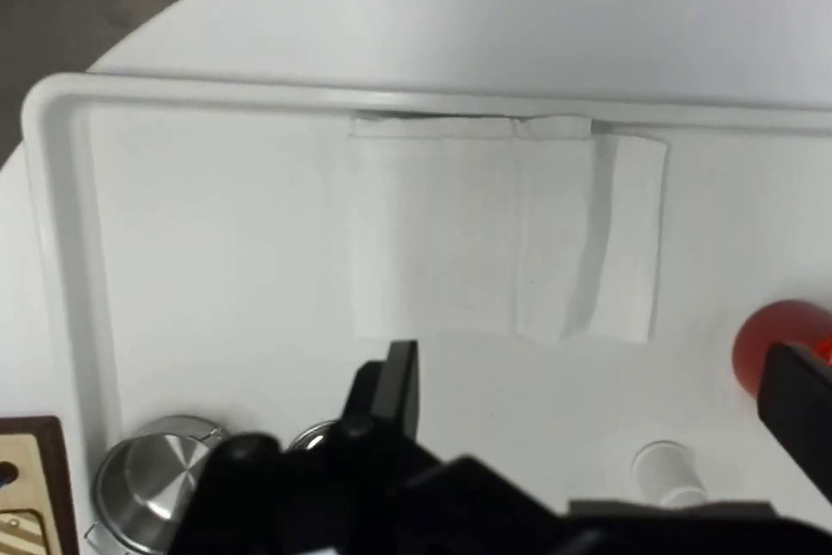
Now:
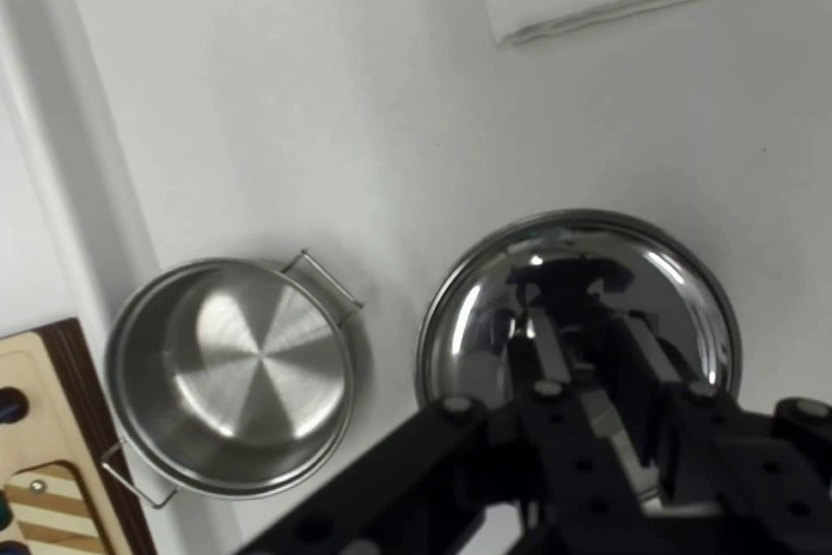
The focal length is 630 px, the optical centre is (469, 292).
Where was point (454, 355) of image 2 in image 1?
hidden
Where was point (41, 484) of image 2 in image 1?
[16, 522]
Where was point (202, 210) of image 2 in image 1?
[158, 376]
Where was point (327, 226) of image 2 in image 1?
[236, 402]
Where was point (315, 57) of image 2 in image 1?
[249, 310]
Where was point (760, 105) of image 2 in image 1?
[500, 394]
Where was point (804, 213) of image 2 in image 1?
[514, 454]
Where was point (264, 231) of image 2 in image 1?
[195, 396]
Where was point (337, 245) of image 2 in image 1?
[240, 413]
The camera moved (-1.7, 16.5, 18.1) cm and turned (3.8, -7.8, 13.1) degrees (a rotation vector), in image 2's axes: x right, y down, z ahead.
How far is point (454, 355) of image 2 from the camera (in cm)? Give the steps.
Match in image 1: hidden, so can't triangulate
Depth ≈ 18.7 cm
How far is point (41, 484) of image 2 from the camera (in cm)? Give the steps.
Match in image 1: (16, 522)
Lens distortion: small
Without the rotation = (16, 522) rotated by (-3.8, 7.8, -13.1) degrees = (186, 634)
Parallax in y = 634 - 484 = 150 px
Pixels from centre = 634 - 292 = 342 px
Depth = (focal length * move down - pixels from centre * move ahead) / parallax = (630 * 16.5 - 342 * 18.1) / 150 = (10395 - 6190.2) / 150 = 4204.8 / 150 = 28.0 cm
